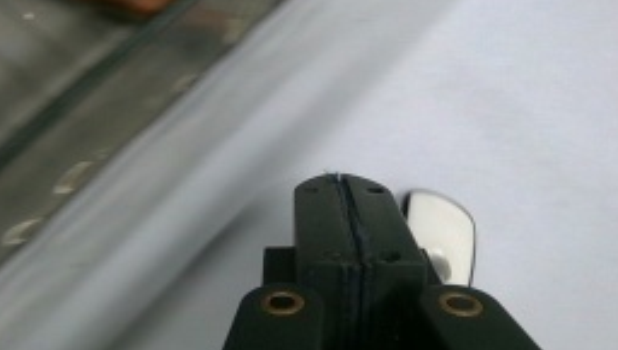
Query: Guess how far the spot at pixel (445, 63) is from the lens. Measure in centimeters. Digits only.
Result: 13.7
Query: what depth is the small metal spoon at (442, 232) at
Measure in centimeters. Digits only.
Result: 12.0
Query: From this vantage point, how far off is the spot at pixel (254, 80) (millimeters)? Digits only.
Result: 130
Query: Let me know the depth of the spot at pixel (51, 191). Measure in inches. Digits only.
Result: 4.0
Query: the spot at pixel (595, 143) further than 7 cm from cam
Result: Yep.
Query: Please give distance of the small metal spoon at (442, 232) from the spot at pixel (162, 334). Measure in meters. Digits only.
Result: 0.065
